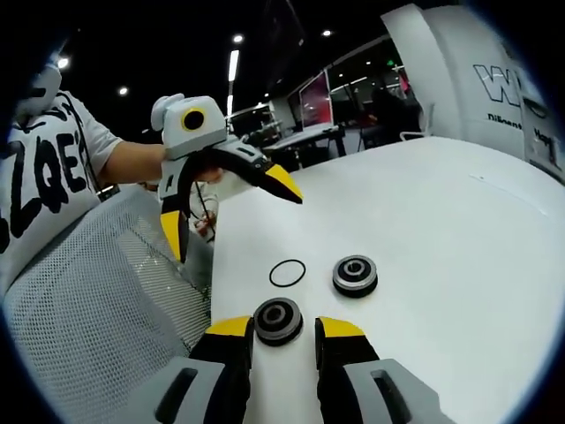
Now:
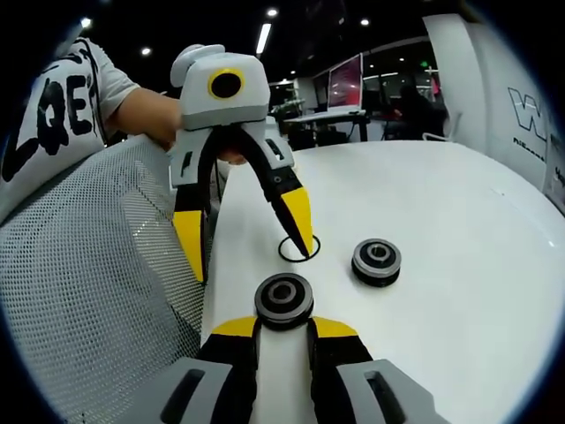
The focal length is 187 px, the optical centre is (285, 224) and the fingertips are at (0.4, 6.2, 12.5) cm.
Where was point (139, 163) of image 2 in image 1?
[135, 213]
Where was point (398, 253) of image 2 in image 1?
[373, 265]
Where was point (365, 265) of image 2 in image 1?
[343, 281]
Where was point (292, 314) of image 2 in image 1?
[283, 331]
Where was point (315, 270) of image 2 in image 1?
[302, 290]
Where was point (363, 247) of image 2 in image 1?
[340, 266]
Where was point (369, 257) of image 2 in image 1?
[346, 274]
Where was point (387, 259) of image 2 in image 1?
[362, 272]
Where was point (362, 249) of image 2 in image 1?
[339, 268]
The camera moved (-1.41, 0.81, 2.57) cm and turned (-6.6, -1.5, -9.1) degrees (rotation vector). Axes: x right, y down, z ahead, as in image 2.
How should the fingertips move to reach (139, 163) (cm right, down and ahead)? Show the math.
Same point in image 1: (135, 213)
Lens distortion: too large to triangulate
Depth ≈ 18.0 cm
Right of the camera ≈ -19.3 cm
Down from the camera ≈ -7.9 cm
Offset = (right, down, depth) − fingertips = (-19.3, -7.9, 18.0) − (0.4, 6.2, 12.5) = (-19.7, -14.1, 5.5) cm
Between the fingers? no
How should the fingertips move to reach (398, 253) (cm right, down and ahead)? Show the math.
Same point in image 1: (373, 265)
Lens distortion: too large to triangulate
Depth ≈ 13.2 cm
Right of the camera ≈ 9.3 cm
Down from the camera ≈ 2.4 cm
Offset = (right, down, depth) − fingertips = (9.3, 2.4, 13.2) − (0.4, 6.2, 12.5) = (8.9, -3.8, 0.7) cm
Between the fingers? no
